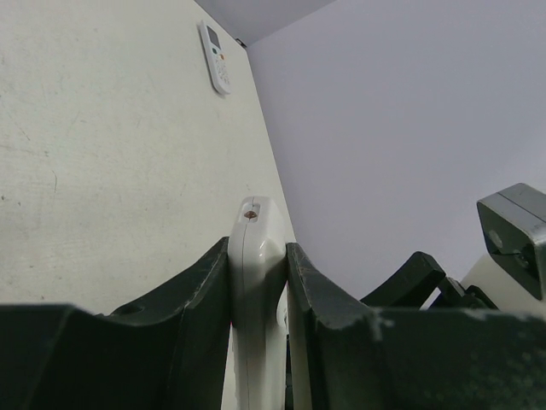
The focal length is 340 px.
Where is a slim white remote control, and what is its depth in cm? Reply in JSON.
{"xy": [209, 38], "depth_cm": 62.7}
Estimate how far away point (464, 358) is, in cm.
3.0
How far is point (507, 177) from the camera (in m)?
0.660
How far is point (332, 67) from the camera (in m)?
0.805
